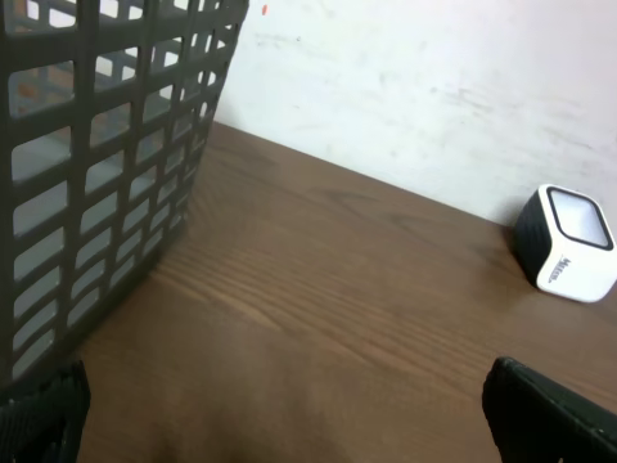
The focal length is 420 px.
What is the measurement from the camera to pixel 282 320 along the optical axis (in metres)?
0.338

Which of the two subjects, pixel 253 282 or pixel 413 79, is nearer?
pixel 253 282

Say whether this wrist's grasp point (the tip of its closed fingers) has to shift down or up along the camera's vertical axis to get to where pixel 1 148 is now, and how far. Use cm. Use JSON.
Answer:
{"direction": "up", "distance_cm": 5.8}

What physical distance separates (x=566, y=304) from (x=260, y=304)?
0.371m

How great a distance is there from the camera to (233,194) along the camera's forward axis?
47.5 cm

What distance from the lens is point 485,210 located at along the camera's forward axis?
2.053ft

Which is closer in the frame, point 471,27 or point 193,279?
point 193,279

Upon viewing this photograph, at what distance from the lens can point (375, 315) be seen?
0.380m

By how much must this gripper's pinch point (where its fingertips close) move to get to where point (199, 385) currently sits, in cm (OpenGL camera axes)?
(-6.5, -6.7, -17.5)

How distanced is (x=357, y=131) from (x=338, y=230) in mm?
192

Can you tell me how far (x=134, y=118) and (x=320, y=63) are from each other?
434mm

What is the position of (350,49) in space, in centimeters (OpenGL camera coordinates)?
(5.4, 23.9, -55.0)

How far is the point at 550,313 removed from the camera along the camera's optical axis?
1.547ft

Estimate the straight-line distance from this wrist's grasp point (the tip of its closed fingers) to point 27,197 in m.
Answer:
0.108

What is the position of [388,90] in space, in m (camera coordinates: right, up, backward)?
(0.107, 0.189, -0.567)

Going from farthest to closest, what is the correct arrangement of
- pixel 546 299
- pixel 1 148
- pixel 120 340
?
1. pixel 546 299
2. pixel 120 340
3. pixel 1 148

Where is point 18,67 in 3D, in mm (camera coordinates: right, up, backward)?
(-80, 45, -110)

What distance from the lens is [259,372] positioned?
0.960ft

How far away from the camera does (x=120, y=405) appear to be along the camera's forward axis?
0.241 metres

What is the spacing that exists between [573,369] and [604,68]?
354 mm

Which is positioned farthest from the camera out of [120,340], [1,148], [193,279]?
[193,279]

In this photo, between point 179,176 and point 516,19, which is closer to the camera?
point 179,176

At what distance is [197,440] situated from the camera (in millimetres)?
240

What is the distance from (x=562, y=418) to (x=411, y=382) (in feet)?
0.893

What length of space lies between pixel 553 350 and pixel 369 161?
0.334 meters

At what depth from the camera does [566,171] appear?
0.576 m

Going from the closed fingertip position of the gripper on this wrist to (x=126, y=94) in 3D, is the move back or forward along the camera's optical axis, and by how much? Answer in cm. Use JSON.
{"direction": "forward", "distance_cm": 7.2}
